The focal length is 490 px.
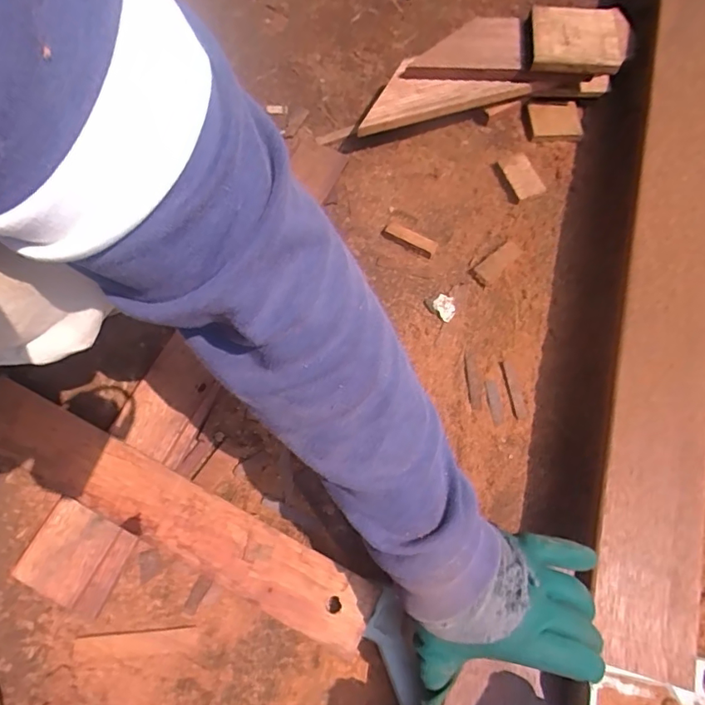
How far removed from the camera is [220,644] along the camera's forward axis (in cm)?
46.3

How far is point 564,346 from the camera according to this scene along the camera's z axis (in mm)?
564

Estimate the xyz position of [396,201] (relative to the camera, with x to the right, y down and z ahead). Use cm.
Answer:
(5.5, -19.1, 62.6)

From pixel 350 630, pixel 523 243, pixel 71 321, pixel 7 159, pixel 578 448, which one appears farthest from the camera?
pixel 523 243

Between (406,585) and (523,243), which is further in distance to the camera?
(523,243)

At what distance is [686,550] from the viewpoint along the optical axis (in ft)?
1.361

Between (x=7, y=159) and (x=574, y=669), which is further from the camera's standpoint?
(x=574, y=669)

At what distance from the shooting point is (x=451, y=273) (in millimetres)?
586

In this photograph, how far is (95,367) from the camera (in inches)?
21.38

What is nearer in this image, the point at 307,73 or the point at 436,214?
the point at 436,214

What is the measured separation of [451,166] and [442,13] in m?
0.250

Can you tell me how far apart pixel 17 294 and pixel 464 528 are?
27.7cm

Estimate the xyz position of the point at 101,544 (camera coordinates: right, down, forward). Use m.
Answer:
(-0.233, 0.178, 0.459)

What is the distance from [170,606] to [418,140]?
61.7cm

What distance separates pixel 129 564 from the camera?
481mm

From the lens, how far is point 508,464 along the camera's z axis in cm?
51.5

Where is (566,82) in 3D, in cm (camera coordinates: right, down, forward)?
(27.6, -34.8, 63.7)

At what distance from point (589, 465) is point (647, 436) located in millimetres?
82

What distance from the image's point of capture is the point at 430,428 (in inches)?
11.99

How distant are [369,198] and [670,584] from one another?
20.02 inches

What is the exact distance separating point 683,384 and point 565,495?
0.155 m

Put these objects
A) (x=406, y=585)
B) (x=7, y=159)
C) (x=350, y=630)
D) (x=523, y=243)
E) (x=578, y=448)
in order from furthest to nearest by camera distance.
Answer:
(x=523, y=243) > (x=578, y=448) > (x=350, y=630) > (x=406, y=585) > (x=7, y=159)

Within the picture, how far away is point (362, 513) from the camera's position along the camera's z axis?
0.311m
